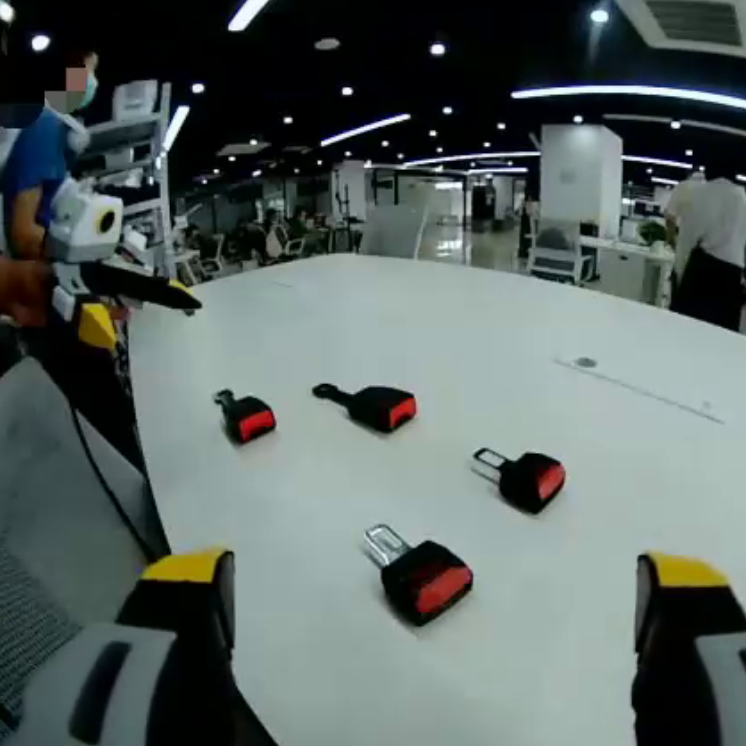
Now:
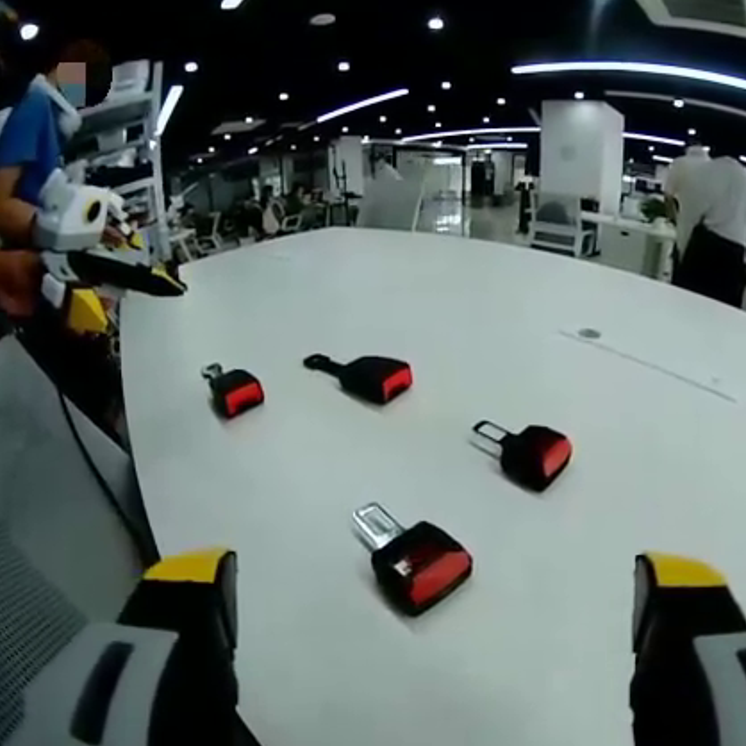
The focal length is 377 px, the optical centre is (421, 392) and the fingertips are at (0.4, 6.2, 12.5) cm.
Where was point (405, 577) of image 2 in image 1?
[411, 591]
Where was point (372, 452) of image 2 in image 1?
[378, 478]
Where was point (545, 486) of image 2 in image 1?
[540, 508]
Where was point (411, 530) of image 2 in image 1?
[417, 549]
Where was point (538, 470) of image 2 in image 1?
[533, 494]
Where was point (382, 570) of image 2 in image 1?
[391, 584]
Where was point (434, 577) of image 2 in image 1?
[438, 590]
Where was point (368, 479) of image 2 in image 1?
[375, 503]
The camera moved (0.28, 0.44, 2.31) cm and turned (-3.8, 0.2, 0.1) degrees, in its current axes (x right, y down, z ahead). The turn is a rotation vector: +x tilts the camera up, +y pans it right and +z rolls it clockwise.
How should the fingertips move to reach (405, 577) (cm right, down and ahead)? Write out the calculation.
Match in image 1: (411, 591)
Lens distortion: too large to triangulate
Estimated depth ≈ 19.6 cm
Right of the camera ≈ -0.9 cm
Down from the camera ≈ 10.6 cm
From the fingertips = (right, down, depth) - fingertips = (-0.9, 10.6, 19.6) - (0.4, 6.2, 12.5) = (-1.3, 4.4, 7.1) cm
If I closed now, would that point be between the fingertips? no
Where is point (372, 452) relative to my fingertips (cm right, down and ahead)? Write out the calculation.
Match in image 1: (378, 478)
Lens distortion: small
With the camera's turn undone = (378, 478) rotated by (3.8, -0.2, -0.1) degrees = (377, 452)
Disparity in x = 377 - 372 = 5 px, too small to triangulate
Estimated depth ≈ 33.2 cm
Right of the camera = (x - centre x) × depth / focal length = (372 - 421) × 33.2 / 377 = -4.3 cm
Down from the camera = (y - centre y) × depth / focal length = (452 - 392) × 33.2 / 377 = 5.3 cm
From the fingertips = (right, down, depth) - fingertips = (-4.3, 5.3, 33.2) - (0.4, 6.2, 12.5) = (-4.7, -0.9, 20.7) cm
If I closed now, would that point be between the fingertips? no
